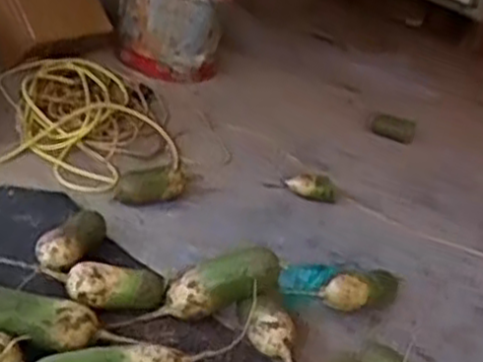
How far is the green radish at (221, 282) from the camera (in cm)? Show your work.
Opposite edges: (162, 308), (276, 257)
Actual size ≈ 17.8 cm
Apparent size = √((276 − 162)² + (308 − 257)²) = 125 px
Focal length ≈ 770 px
Distance = focal length × actual size / apparent size = 770 × 17.8 / 125 = 109.6 cm
